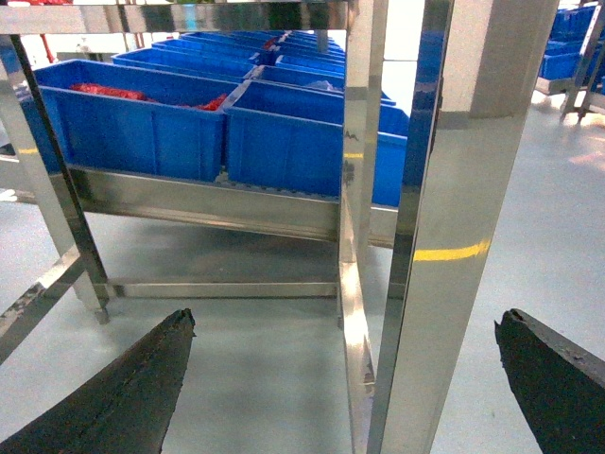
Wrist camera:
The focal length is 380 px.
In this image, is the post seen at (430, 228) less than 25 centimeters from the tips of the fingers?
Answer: yes
